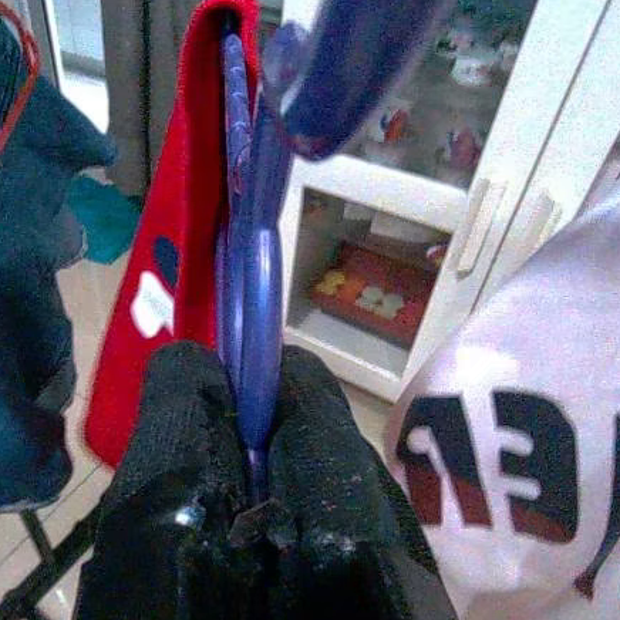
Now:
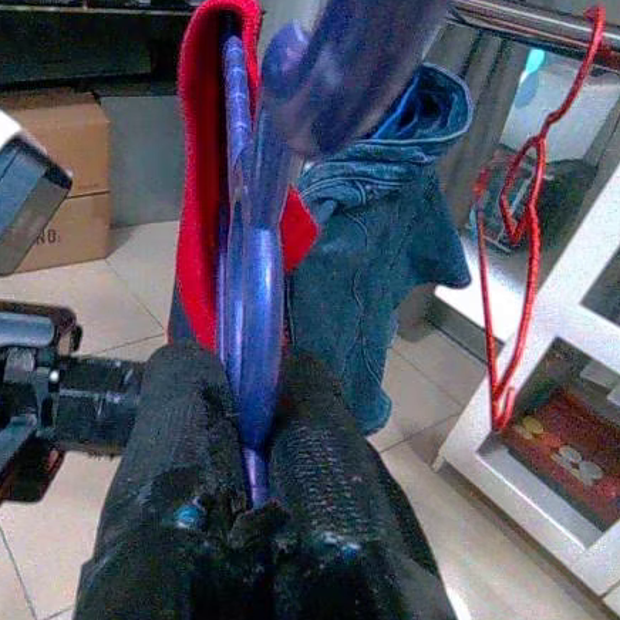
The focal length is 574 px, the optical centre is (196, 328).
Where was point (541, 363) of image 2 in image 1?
[303, 216]
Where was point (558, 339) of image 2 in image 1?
[307, 188]
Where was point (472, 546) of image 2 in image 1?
hidden
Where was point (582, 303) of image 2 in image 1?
hidden
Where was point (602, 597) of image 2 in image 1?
hidden
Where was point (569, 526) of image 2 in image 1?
[389, 366]
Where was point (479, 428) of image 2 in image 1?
hidden
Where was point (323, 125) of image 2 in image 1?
on the gripper
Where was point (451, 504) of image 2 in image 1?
hidden
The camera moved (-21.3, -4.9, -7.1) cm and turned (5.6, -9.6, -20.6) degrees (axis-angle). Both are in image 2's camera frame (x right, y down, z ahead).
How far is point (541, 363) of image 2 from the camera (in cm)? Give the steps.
Match in image 1: (303, 216)
Lens distortion: small
Without the rotation = (303, 216) rotated by (-5.6, 9.6, 20.6) degrees = (427, 332)
Shift in x = 427 - 541 = -114 px
Pixels from centre = 427 - 196 = 231 px
Depth = (focal length * move right - pixels from centre * move ahead) / shift = (574 * (-21.3) - 231 * (-7.1)) / (-114) = (-12226.2 - (-1640.1)) / (-114) = -10586.1 / (-114) = 92.9 cm
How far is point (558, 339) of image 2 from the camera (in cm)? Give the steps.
Match in image 1: (307, 188)
Lens distortion: small
Without the rotation = (307, 188) rotated by (-5.6, 9.6, 20.6) degrees = (441, 306)
Shift in x = 441 - 558 = -117 px
Pixels from centre = 441 - 196 = 245 px
Depth = (focal length * move right - pixels from centre * move ahead) / shift = (574 * (-21.3) - 245 * (-7.1)) / (-117) = (-12226.2 - (-1739.5)) / (-117) = -10486.7 / (-117) = 89.6 cm
